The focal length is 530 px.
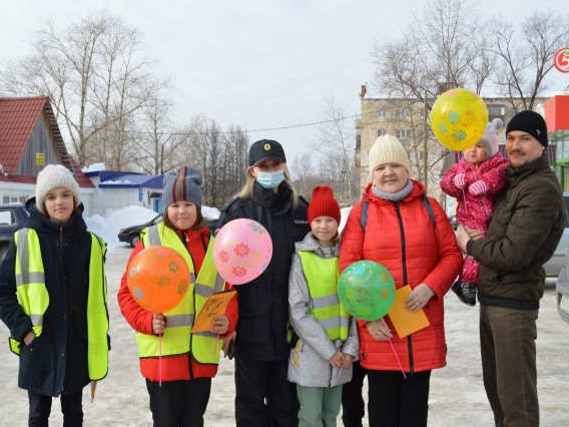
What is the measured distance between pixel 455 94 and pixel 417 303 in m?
1.42

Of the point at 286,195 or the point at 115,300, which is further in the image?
the point at 115,300

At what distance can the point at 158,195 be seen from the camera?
33612 millimetres

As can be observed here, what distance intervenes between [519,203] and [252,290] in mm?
1612

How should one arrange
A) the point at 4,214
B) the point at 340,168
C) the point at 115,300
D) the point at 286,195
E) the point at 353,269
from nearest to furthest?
the point at 353,269 → the point at 286,195 → the point at 115,300 → the point at 4,214 → the point at 340,168

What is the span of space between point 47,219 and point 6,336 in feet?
16.2

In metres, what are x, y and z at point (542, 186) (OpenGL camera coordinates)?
(1.40, 0.14, -2.90)

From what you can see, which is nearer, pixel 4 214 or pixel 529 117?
pixel 529 117

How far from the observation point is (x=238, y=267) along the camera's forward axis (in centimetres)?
294

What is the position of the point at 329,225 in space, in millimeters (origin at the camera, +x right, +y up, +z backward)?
(269, -69, -3220)

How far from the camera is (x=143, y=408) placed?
4.45 metres

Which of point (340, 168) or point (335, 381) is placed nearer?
point (335, 381)

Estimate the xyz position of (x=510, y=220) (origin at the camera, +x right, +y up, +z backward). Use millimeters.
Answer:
(1266, -37, -2999)

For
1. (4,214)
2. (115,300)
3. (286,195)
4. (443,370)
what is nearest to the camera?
(286,195)

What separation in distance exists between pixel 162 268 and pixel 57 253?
2.58 ft

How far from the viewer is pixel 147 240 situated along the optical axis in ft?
10.2

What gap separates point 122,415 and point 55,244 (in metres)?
1.82

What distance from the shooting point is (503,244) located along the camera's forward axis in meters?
2.91

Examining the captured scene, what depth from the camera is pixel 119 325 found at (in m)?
7.78

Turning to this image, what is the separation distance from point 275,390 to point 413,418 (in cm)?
84

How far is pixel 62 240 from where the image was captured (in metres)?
3.22

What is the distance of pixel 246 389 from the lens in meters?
3.26

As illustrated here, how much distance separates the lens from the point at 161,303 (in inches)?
112
